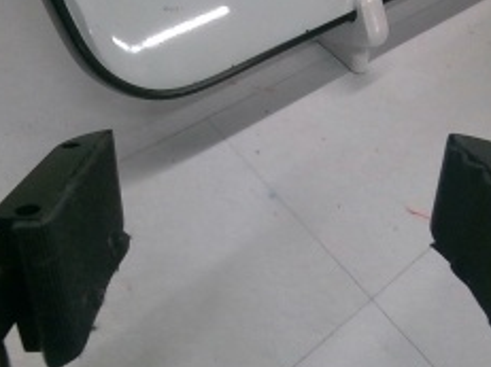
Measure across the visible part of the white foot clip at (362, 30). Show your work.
Physical size ≈ 2.8 cm
Endpoints: (339, 58), (384, 6)
Size in pixels = √((384 - 339)² + (58 - 6)²) = 69 px
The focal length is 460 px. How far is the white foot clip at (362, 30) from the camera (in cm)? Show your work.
Distance from the camera = focal length × physical size / size in pixels = 460 × 2.8 / 69 = 18.7 cm
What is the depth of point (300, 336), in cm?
14.3
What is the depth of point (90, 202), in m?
0.088
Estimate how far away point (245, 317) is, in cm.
14.4
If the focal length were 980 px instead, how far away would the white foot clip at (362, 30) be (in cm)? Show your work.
Distance from the camera = focal length × physical size / size in pixels = 980 × 2.8 / 69 = 39.8 cm
